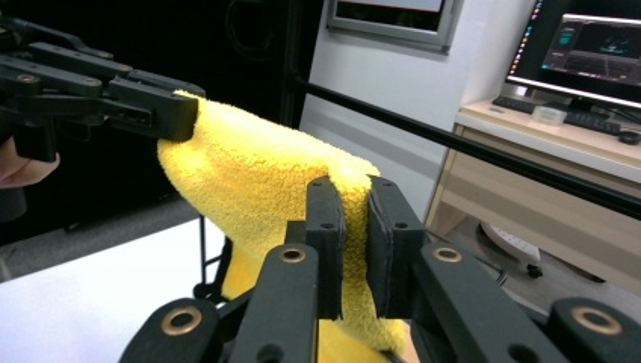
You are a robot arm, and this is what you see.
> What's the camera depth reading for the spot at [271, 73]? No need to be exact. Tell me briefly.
Close to 5ft.
